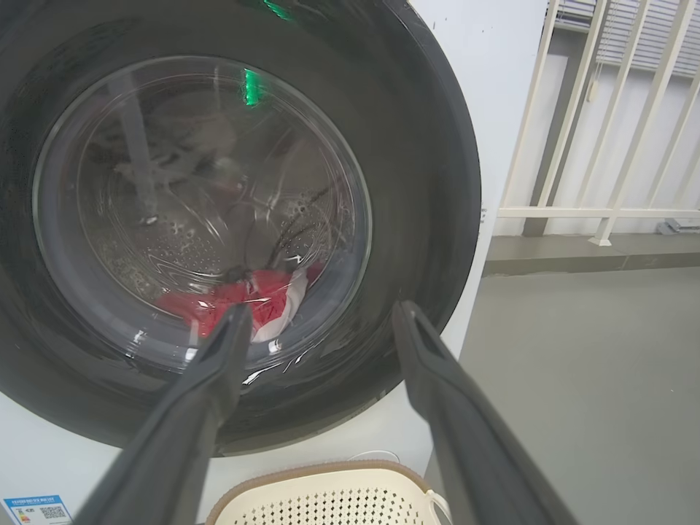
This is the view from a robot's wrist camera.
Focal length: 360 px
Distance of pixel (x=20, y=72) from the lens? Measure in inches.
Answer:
8.9 in
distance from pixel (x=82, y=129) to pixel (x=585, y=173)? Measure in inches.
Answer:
69.8 in
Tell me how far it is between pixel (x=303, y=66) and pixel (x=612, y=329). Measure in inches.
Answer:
53.0 in
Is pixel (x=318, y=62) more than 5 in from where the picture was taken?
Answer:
yes
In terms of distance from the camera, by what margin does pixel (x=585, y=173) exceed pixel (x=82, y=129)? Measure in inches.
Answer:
49.8 in
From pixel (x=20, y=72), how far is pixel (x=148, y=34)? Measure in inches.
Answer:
3.7 in
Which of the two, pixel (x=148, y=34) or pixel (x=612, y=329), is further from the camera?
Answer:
pixel (x=612, y=329)
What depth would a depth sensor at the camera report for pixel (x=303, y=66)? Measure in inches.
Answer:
11.0 in
